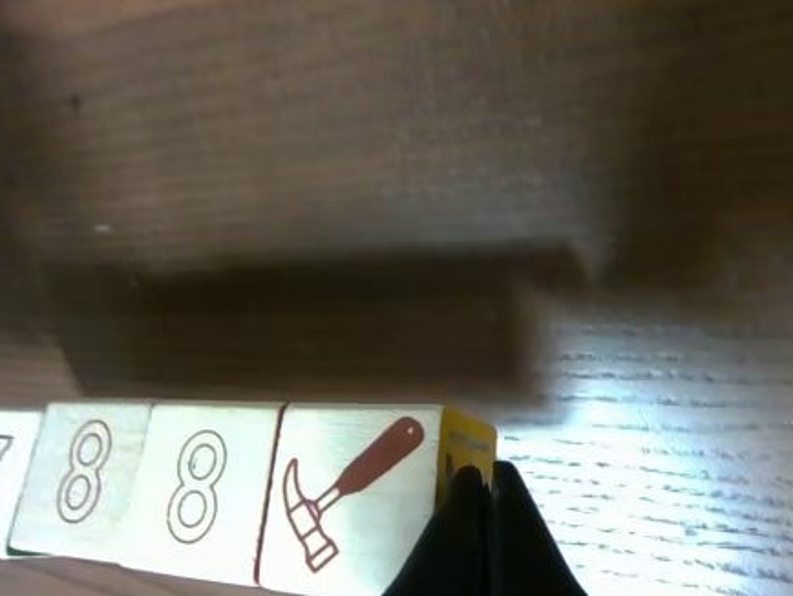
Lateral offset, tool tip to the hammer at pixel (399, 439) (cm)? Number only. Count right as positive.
-1.1
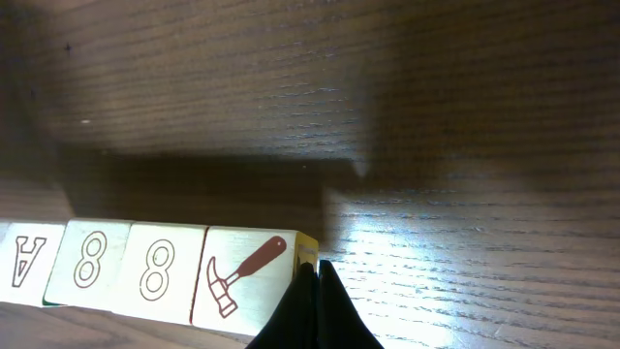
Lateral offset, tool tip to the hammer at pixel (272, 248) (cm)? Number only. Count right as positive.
-1.0
